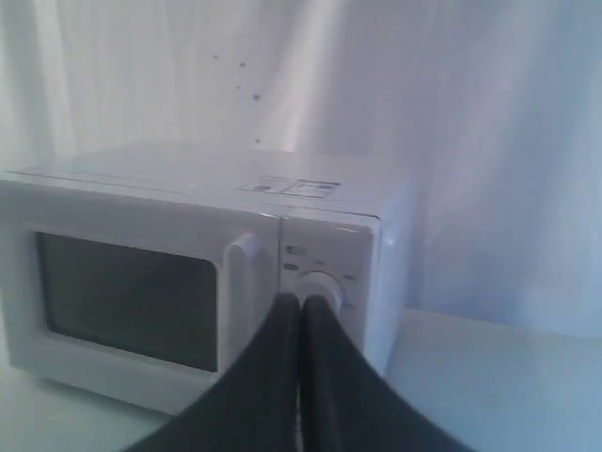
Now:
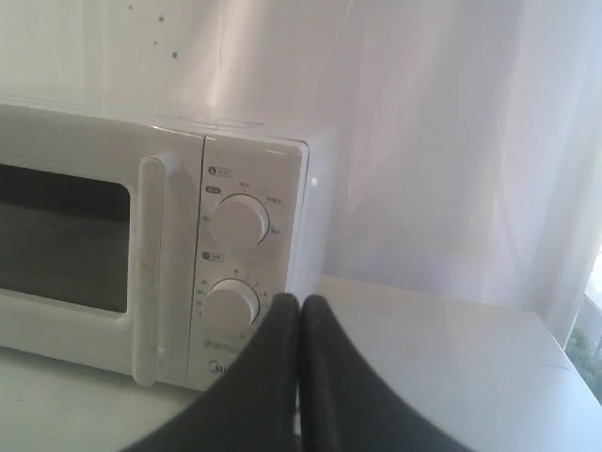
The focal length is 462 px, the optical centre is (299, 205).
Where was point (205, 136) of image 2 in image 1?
[282, 216]
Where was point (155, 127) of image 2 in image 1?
[236, 209]
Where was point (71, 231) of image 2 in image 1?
[168, 296]
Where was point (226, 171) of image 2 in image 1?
[302, 250]
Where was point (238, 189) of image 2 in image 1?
[314, 267]
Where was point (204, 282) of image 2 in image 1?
hidden
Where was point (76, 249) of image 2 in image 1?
[173, 312]
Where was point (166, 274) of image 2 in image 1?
hidden
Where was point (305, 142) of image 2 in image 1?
[377, 216]
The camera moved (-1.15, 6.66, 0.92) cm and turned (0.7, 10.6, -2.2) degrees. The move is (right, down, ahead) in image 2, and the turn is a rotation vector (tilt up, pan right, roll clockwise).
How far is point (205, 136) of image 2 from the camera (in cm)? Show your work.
Same point in image 1: (282, 216)
Lens distortion: small
Without the rotation = (282, 216) rotated by (-0.7, -10.6, 2.2) degrees = (194, 220)
Parallax in y = 220 - 136 = 84 px
Pixels from centre = 220 - 205 = 15 px
Depth = (focal length * move down - pixels from centre * move ahead) / parallax = (462 * 6.66 - 15 * 0.92) / 84 = (3076.92 - 13.8) / 84 = 3063.12 / 84 = 36.5 cm
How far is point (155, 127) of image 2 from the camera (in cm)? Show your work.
Same point in image 1: (236, 209)
Lens distortion: small
Without the rotation = (236, 209) rotated by (-0.7, -10.6, 2.2) degrees = (145, 211)
Parallax in y = 211 - 127 = 84 px
Pixels from centre = 211 - 205 = 6 px
Depth = (focal length * move down - pixels from centre * move ahead) / parallax = (462 * 6.66 - 6 * 0.92) / 84 = (3076.92 - 5.52) / 84 = 3071.4 / 84 = 36.6 cm
